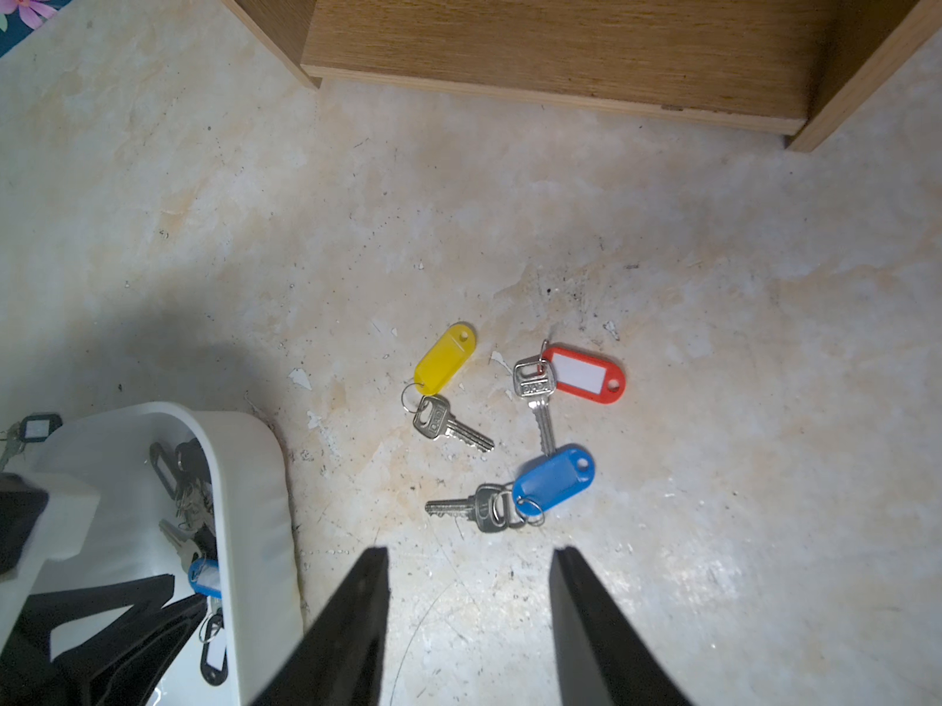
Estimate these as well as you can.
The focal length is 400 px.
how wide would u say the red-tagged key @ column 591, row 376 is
2.3 centimetres
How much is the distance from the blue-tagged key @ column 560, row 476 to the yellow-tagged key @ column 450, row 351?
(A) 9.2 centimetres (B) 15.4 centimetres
(A)
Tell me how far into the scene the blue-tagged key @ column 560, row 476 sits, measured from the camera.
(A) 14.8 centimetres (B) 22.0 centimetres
(B)
